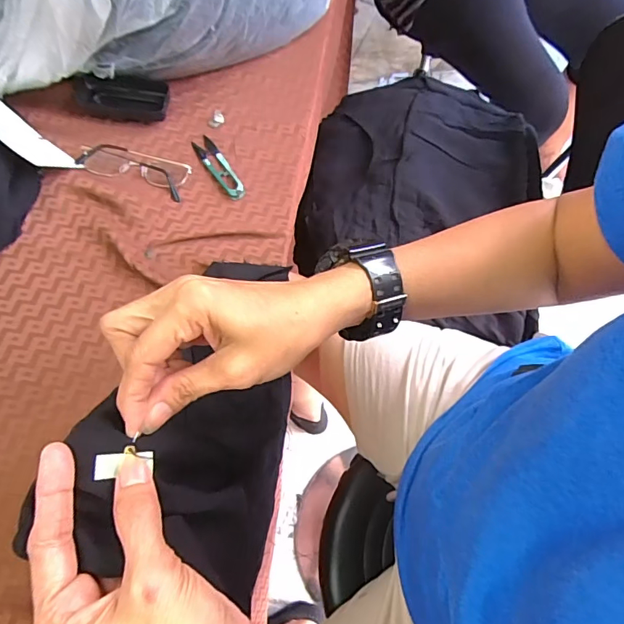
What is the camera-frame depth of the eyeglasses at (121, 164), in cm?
50.8
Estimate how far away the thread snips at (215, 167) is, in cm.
52.4
